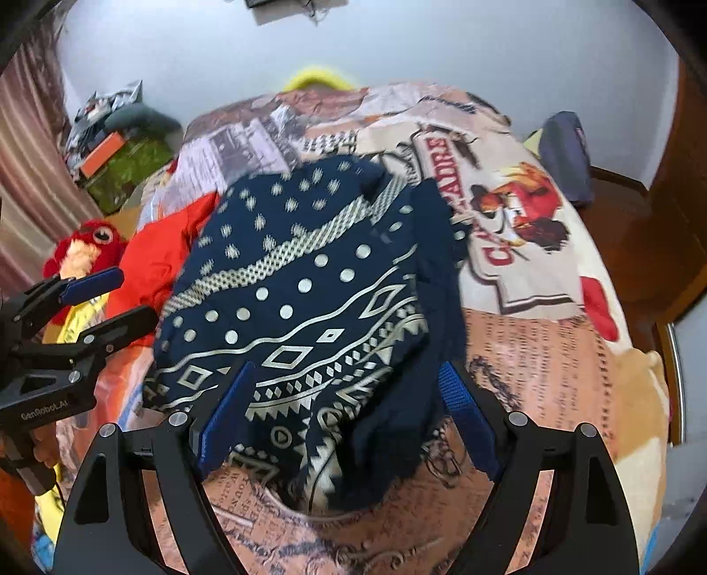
viewer distance to the bed near (553, 363): 18 centimeters
the point at (462, 111) observed depth: 40 centimeters
camera-to-point at (253, 253) distance: 17 centimeters
navy patterned garment pixel: (309, 283)
